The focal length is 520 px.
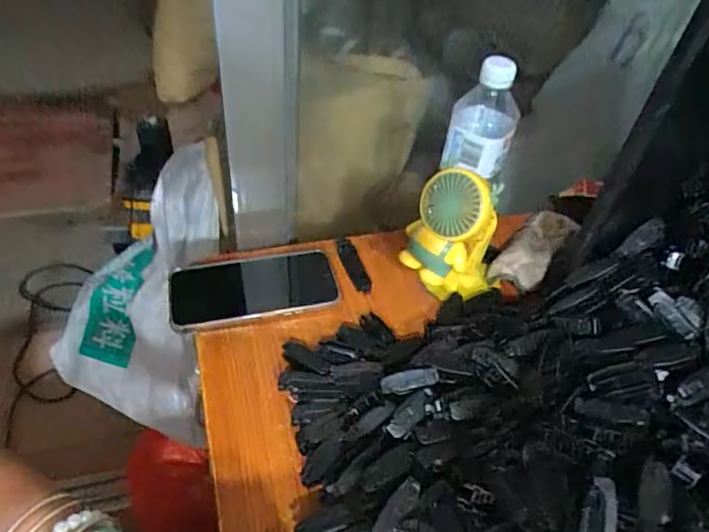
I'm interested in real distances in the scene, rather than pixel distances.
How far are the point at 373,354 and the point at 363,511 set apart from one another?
0.145 m

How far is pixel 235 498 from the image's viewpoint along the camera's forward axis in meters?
0.393

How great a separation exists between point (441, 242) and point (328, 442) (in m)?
0.202

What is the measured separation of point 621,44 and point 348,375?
826 mm

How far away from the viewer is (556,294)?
0.470 m

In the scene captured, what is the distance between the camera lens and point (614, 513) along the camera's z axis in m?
0.329

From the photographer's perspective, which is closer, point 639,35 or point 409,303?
point 409,303

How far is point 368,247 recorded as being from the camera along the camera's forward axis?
58.9 cm

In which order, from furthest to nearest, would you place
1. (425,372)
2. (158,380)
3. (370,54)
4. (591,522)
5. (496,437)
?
(370,54)
(158,380)
(425,372)
(496,437)
(591,522)

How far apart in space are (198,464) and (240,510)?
530 millimetres

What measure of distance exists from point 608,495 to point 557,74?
1.018 m

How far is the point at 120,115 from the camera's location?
1.764 meters

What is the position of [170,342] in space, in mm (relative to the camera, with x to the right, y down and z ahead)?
(-265, 110, 747)

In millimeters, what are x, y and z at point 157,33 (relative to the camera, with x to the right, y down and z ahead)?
(-631, -744, 1657)

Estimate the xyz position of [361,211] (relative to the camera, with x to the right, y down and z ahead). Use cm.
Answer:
(1.3, -10.6, 100.4)

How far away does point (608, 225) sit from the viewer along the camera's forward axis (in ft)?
1.538

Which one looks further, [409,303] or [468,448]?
[409,303]

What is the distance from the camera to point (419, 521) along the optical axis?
0.355 m

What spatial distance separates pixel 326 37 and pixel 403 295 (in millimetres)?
569

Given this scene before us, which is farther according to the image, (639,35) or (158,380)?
(639,35)

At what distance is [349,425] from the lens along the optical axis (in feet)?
1.375

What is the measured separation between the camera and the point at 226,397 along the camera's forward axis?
0.450 m

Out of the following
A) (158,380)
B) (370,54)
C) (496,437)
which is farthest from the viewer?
(370,54)
